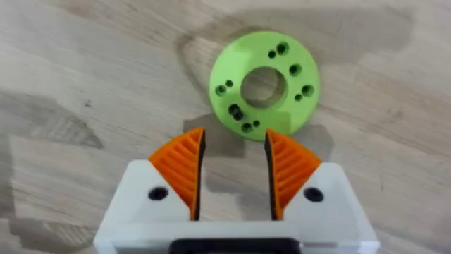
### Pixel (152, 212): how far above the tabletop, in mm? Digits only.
137

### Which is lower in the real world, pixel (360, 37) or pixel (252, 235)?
pixel (360, 37)

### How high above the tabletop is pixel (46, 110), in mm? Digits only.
0

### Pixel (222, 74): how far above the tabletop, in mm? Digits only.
19

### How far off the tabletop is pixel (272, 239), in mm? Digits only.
154

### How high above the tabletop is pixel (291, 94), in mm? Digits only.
20

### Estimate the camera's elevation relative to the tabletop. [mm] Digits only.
224

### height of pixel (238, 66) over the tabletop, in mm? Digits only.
20

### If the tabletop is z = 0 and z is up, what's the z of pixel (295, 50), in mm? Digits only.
19

